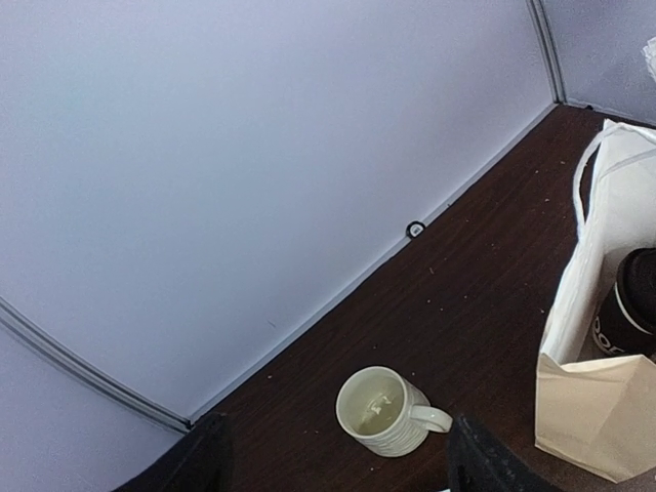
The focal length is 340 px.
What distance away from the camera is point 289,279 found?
23.86 inches

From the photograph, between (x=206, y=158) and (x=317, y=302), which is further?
(x=317, y=302)

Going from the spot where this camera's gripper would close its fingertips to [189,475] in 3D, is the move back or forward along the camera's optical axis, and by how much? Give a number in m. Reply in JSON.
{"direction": "back", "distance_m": 0.030}

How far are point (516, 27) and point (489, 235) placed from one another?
1.612ft

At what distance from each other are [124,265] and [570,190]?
2.473 ft

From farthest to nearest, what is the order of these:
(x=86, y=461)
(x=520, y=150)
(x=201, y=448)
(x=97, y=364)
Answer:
(x=520, y=150)
(x=97, y=364)
(x=86, y=461)
(x=201, y=448)

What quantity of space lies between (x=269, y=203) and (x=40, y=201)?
0.361 metres

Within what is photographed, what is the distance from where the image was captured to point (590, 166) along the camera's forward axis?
50.9 cm

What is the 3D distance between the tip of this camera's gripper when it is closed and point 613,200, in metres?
0.298

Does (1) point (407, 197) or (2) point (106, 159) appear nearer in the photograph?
(2) point (106, 159)

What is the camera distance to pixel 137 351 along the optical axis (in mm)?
530

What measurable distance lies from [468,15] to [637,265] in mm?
558

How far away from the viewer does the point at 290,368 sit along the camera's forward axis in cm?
58.0

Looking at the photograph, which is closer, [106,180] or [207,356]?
[106,180]

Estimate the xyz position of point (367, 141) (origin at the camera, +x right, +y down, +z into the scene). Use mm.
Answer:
(51, -192, 558)

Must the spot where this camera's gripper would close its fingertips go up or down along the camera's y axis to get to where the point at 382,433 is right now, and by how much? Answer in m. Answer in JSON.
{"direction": "down", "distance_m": 0.137}

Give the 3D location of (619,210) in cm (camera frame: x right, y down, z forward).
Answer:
(25.5, -4.1, 23.8)

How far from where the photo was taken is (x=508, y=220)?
1.783 ft

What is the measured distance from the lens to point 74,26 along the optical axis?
293mm

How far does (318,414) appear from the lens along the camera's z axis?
1.599 feet

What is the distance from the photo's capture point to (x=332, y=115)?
1.681 ft

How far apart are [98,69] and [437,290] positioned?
0.598 m

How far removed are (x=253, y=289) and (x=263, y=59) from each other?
373 mm

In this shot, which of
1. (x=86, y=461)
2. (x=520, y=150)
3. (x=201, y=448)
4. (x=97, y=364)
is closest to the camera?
(x=201, y=448)

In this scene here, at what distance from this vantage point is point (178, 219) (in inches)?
18.83

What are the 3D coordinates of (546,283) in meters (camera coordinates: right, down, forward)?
(0.301, 0.039, 0.432)

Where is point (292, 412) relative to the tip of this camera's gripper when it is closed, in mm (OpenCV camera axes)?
(-73, 199, 419)
